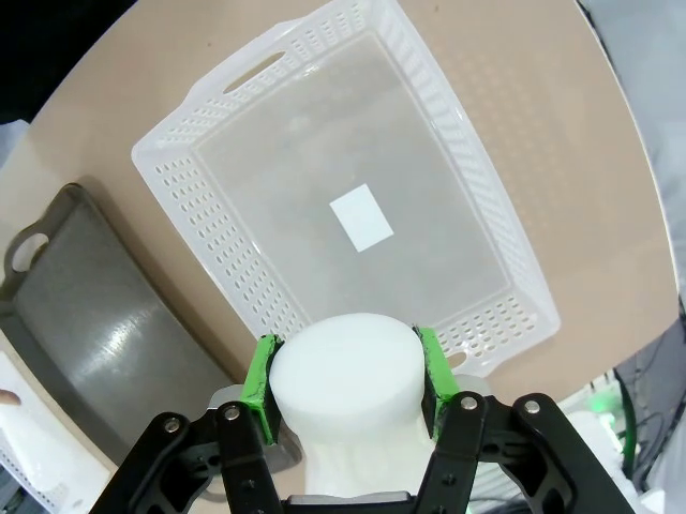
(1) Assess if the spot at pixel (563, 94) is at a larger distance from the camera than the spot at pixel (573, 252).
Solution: No.
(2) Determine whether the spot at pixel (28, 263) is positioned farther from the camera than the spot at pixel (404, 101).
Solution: Yes.
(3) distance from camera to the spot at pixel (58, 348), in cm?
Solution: 40.0cm.
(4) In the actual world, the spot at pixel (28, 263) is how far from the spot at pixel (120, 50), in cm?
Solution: 27.4cm.
